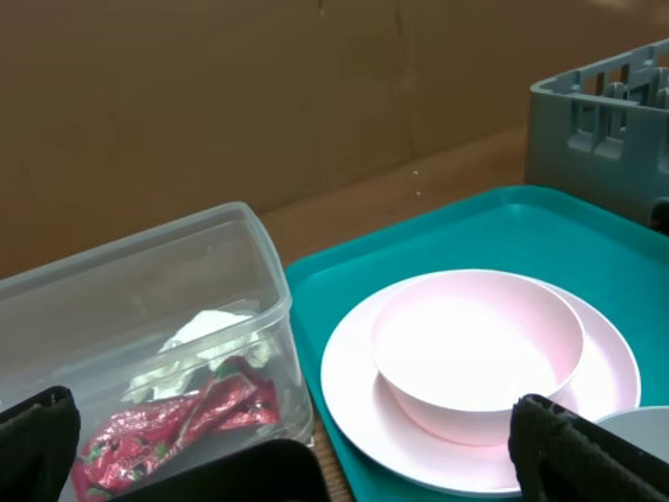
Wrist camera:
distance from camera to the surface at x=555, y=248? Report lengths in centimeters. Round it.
41 cm
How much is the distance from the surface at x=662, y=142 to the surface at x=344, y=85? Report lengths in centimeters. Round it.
35 cm
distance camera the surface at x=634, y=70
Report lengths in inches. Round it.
21 in
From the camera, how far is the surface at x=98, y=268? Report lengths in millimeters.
366 mm
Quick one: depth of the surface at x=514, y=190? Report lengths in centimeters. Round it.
49 cm
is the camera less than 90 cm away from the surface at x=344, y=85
yep
